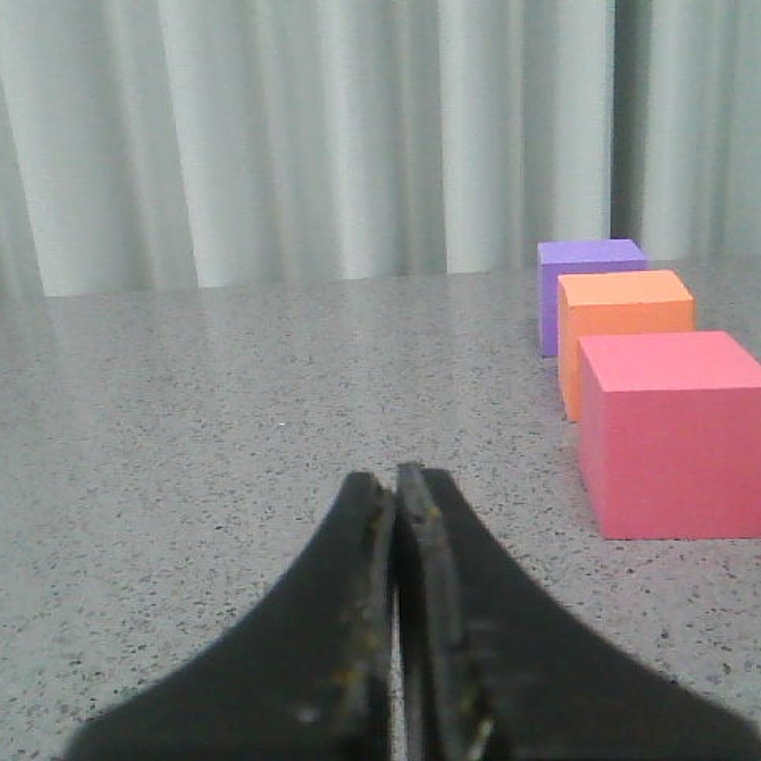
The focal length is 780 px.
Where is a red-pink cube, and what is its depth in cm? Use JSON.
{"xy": [679, 432], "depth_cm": 27.7}
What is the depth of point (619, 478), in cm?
28.5
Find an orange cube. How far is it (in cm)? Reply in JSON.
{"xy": [650, 300], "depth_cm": 36.9}
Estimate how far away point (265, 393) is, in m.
0.46
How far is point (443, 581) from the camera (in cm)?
8.2
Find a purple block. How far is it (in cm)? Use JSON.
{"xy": [562, 257], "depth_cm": 47.3}
